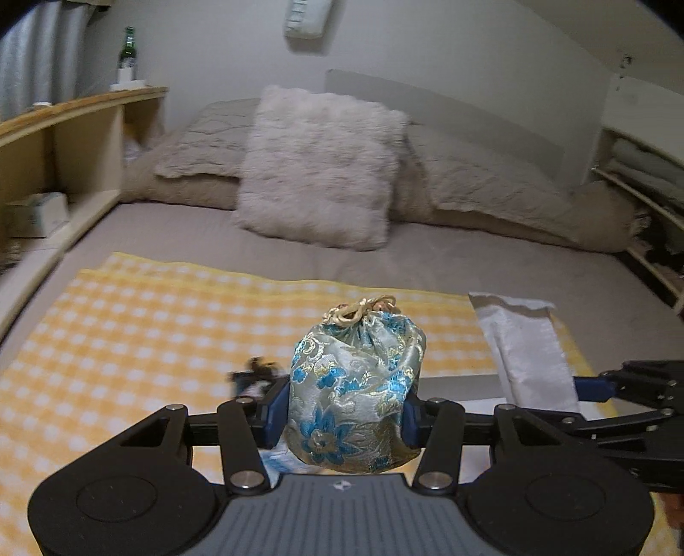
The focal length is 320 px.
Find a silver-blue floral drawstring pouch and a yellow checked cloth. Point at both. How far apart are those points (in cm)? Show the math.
Silver-blue floral drawstring pouch: at (355, 369), depth ≈ 12.8 cm
Yellow checked cloth: at (139, 336), depth ≈ 38.6 cm
Difference across the image ≈ 29.2 cm
Depth difference = 38.6 - 12.8 = 25.8 cm
Distance = √(difference across the image² + depth difference²) = √(29.2² + 25.8²) = 39.0 cm
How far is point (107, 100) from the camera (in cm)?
46.6
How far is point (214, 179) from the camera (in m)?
0.70
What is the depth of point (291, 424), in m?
0.13
